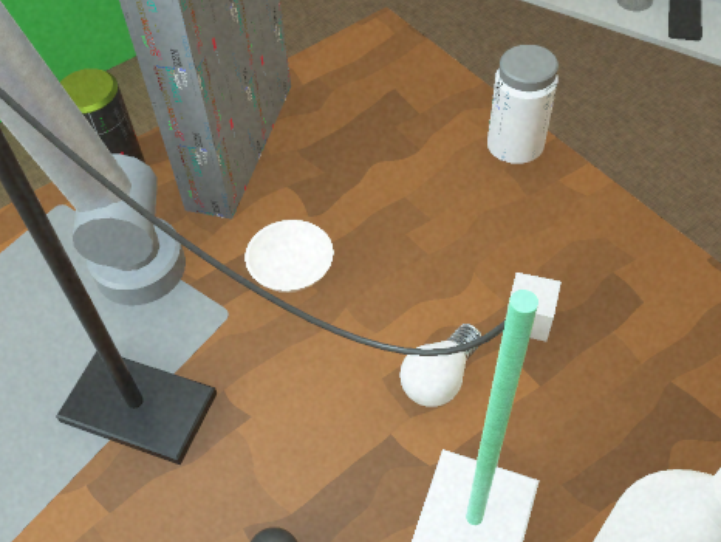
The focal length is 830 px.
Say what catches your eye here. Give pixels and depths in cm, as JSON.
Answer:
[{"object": "bowl", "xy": [288, 256], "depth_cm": 85.0}, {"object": "jar", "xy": [522, 102], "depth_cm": 84.5}]

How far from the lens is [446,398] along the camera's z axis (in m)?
0.719

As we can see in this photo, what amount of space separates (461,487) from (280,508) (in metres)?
0.153

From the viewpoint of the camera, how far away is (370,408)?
74.9 centimetres

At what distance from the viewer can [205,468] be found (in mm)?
718

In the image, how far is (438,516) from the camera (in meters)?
0.672

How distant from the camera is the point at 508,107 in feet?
2.812

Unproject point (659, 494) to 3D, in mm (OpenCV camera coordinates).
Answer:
(152, 114, 426)

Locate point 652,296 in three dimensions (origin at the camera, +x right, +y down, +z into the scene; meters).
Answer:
(0.279, 0.025, 0.811)

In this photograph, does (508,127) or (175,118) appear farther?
(508,127)

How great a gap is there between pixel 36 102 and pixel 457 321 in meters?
0.420

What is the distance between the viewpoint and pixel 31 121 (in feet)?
1.473

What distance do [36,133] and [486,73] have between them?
1.504 metres

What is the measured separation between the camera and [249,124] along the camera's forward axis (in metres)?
0.888

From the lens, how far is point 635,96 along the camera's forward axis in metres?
1.942

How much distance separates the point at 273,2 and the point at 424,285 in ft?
1.125
